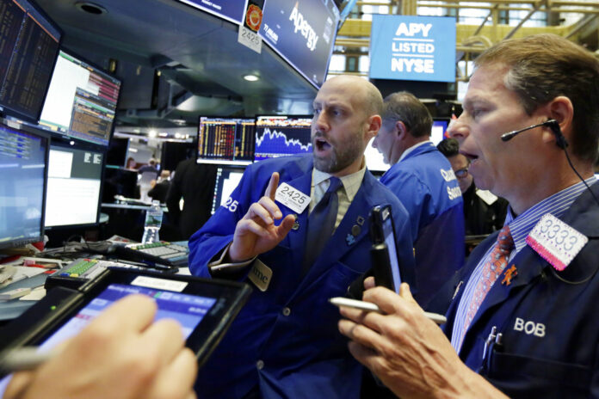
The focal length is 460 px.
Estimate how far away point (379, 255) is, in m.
0.545
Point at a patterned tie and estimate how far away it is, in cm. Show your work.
Pixel: (490, 273)
Endpoints: (462, 338), (509, 226)
Size in pixels = √((509 - 462)² + (338 - 226)²) = 121 px
True size ≈ 19.4 cm
Depth = focal length · true size / size in pixels = 460 · 19.4 / 121 = 73.8 cm
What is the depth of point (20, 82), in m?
0.972
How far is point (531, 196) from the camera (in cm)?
71.0
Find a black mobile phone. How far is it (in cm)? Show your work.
Pixel: (384, 248)
Endpoints: (379, 205), (390, 289)
Size in pixels = √((390 - 379)² + (289 - 205)²) = 85 px
True size ≈ 10.3 cm
Depth = focal length · true size / size in pixels = 460 · 10.3 / 85 = 55.7 cm
